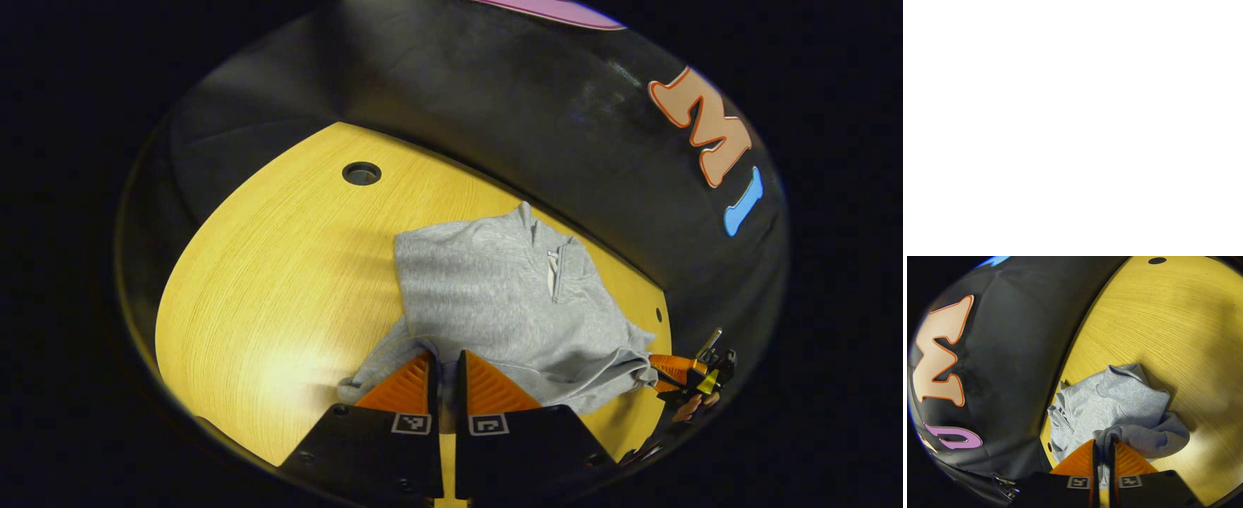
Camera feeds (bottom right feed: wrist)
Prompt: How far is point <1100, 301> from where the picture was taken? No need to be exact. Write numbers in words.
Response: thirty centimetres

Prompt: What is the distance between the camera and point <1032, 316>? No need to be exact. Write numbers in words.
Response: twenty-nine centimetres

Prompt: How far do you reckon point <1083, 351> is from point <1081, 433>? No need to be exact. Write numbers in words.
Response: twenty-three centimetres

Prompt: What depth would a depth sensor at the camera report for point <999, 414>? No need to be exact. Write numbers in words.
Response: forty-three centimetres

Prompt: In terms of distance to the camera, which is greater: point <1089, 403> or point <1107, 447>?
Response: point <1089, 403>

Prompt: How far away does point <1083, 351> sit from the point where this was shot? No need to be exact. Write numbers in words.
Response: thirty-four centimetres

